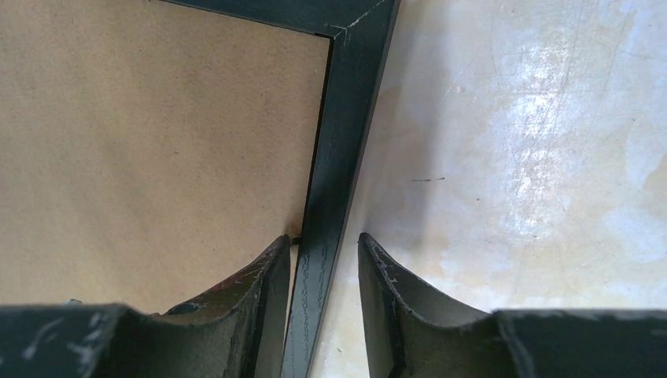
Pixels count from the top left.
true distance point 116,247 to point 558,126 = 21.7 cm
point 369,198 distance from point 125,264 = 15.1 cm
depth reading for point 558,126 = 10.7 cm
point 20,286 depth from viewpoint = 24.9 cm
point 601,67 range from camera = 9.7 cm
